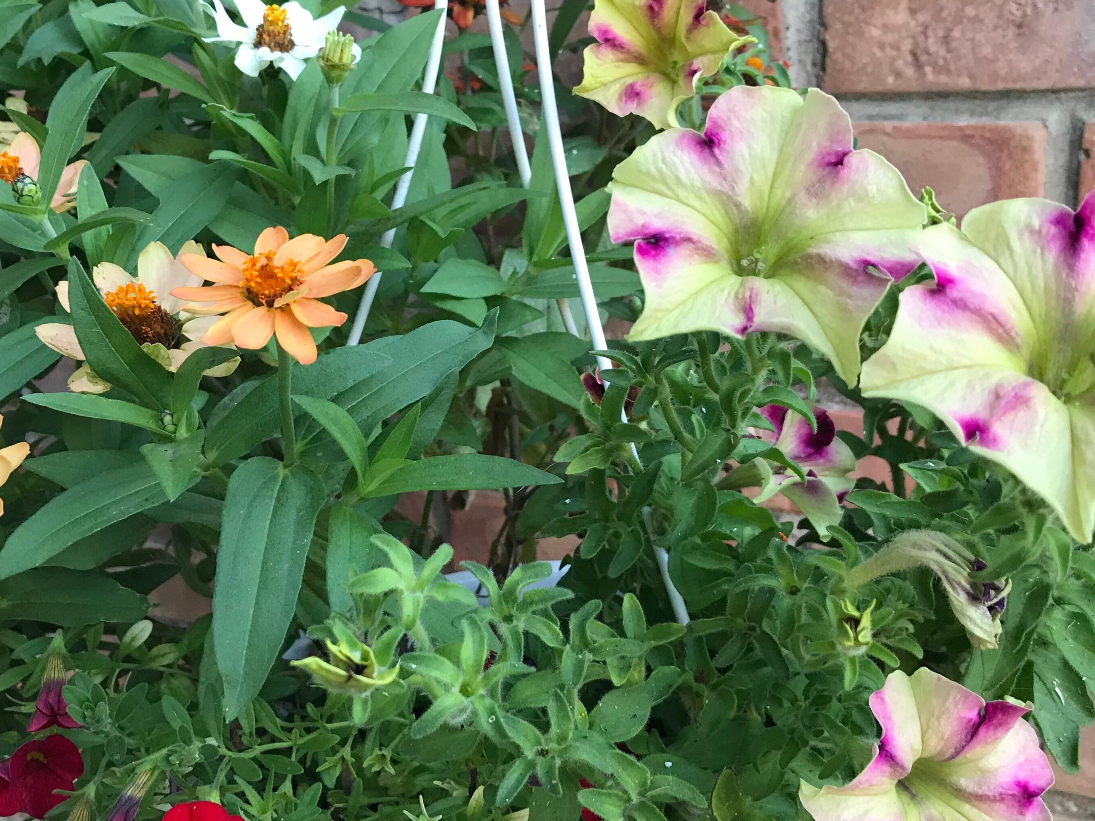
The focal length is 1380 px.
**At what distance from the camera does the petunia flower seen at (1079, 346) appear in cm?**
25.6

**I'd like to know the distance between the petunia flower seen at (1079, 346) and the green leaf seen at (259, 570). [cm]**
17.6

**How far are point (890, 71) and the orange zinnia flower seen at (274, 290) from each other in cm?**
31.6

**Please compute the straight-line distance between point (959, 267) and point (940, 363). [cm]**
2.1

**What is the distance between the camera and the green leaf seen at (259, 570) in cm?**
30.7

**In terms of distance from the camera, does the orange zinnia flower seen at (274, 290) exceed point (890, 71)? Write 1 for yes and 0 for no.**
0

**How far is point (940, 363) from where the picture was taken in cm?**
24.2

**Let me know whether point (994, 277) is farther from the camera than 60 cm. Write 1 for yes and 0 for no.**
0

